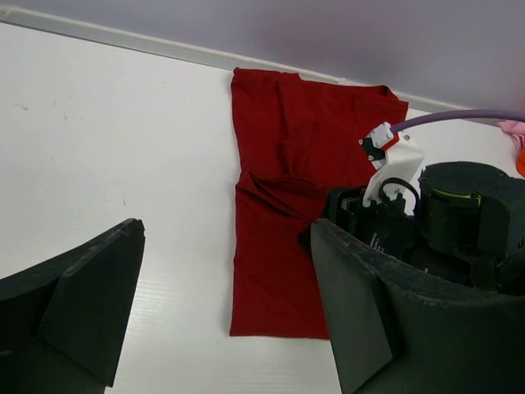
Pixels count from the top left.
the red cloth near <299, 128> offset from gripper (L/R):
92 mm right.
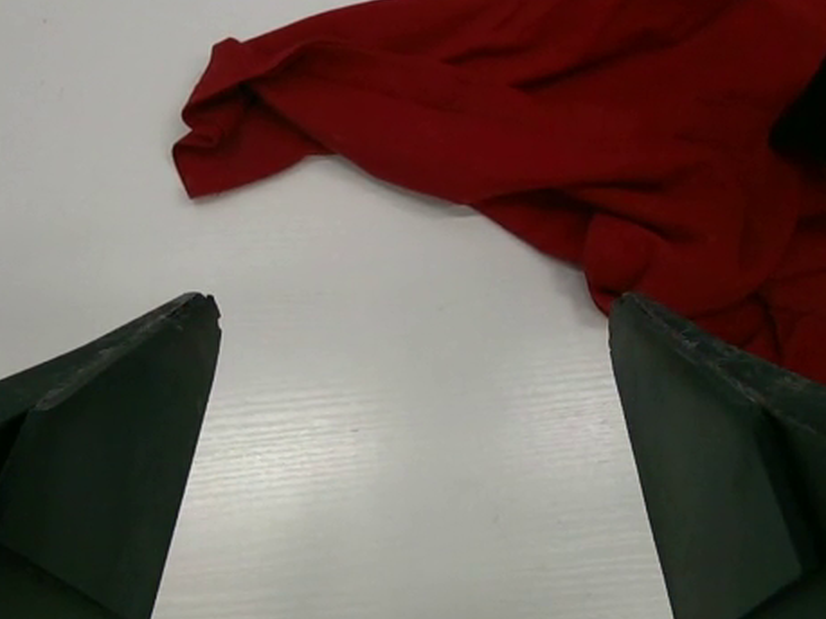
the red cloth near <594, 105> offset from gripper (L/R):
100 mm right.
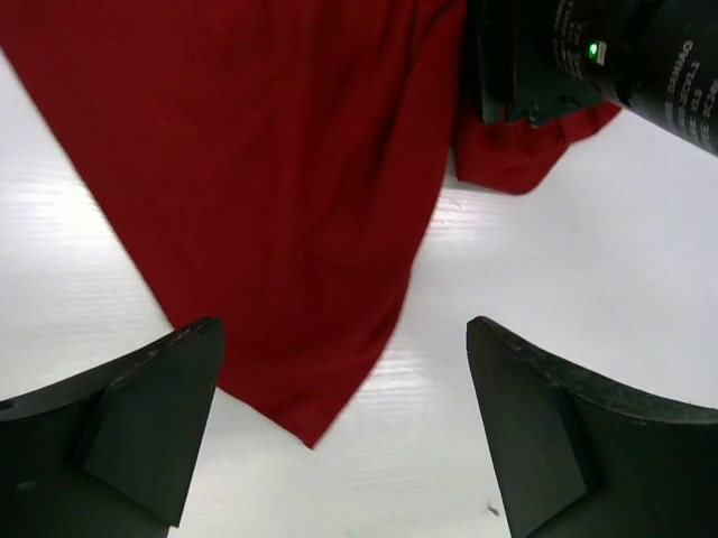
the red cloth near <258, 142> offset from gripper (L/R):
51 mm left.
